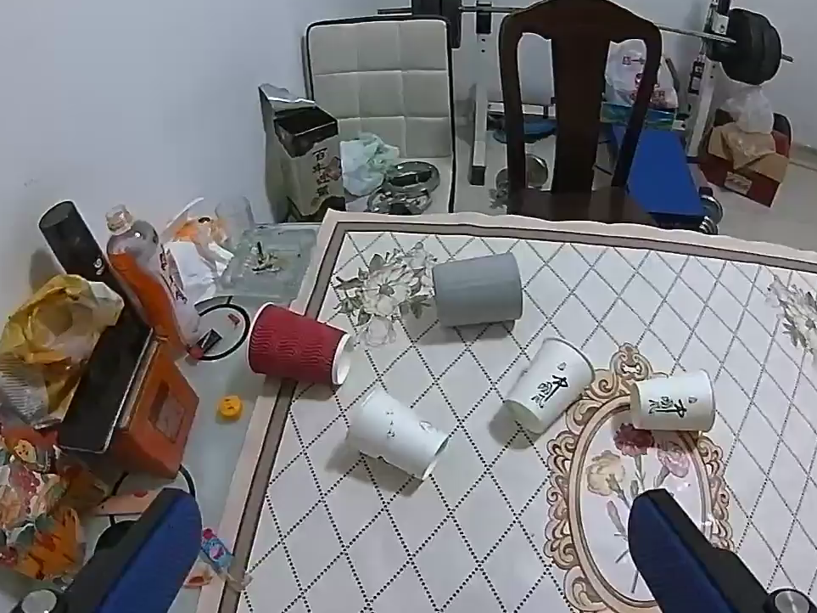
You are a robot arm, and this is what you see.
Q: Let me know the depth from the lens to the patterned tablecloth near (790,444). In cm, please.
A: About 51.7 cm from the camera.
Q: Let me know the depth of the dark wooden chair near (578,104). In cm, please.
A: About 119.2 cm from the camera.
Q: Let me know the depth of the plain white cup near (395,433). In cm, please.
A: About 51.4 cm from the camera.
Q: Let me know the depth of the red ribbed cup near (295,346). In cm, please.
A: About 58.3 cm from the camera.
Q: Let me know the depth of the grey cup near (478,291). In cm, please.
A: About 61.4 cm from the camera.
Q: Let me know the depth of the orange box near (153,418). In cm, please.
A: About 52.2 cm from the camera.
